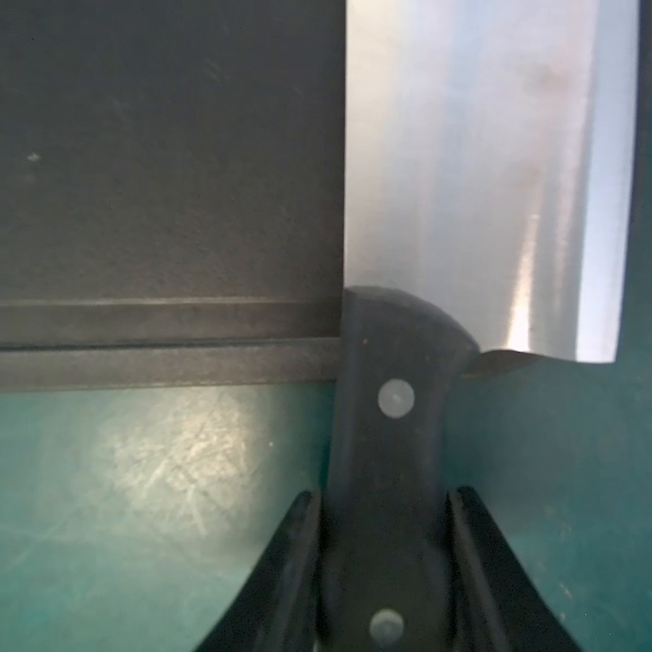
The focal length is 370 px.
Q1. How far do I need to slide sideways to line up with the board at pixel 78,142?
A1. Estimate: 0.073 m to the left.

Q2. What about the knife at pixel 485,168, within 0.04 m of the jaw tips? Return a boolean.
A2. false

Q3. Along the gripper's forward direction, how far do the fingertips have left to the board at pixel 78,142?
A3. Estimated 0.031 m.

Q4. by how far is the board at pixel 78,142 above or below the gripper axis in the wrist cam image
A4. Roughly 0.084 m up.

